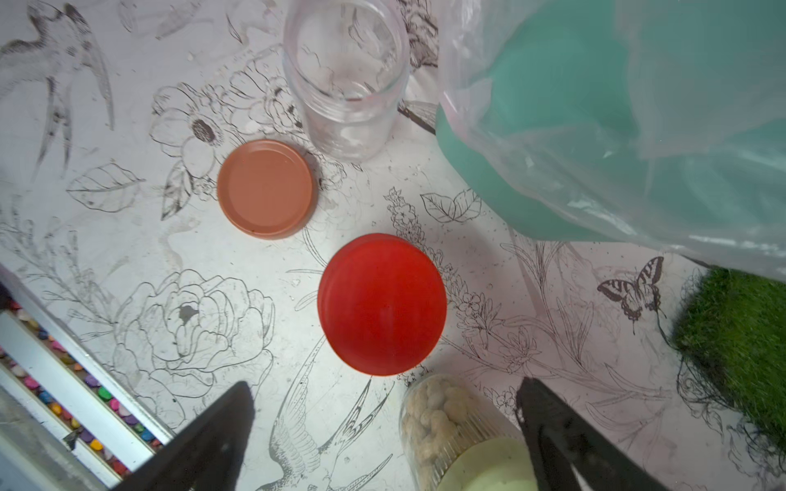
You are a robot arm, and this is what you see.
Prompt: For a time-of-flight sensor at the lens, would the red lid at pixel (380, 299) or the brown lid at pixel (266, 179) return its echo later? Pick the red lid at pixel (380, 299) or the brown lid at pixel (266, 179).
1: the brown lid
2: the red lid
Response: 1

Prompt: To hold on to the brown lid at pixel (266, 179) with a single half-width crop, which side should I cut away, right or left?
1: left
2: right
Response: 2

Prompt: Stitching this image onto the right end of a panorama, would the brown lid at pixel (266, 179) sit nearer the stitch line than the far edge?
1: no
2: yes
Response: 2

